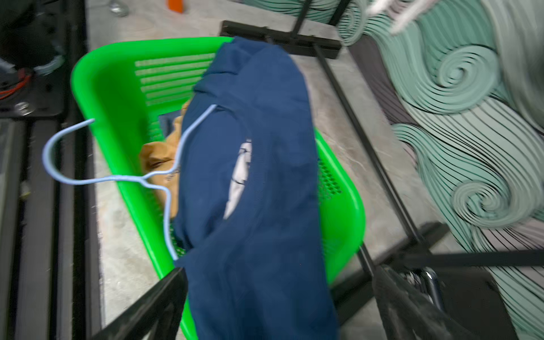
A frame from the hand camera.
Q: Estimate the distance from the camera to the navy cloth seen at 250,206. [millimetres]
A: The depth is 200 millimetres.
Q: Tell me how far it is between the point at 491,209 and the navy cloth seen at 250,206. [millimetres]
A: My estimate is 610 millimetres.
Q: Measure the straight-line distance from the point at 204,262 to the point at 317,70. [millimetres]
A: 544 millimetres or so.
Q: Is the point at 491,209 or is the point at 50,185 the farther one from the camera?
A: The point at 491,209, by depth.
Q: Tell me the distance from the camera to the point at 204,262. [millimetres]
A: Close to 183 millimetres.
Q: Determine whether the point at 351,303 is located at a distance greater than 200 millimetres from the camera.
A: yes
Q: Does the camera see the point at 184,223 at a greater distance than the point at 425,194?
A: no
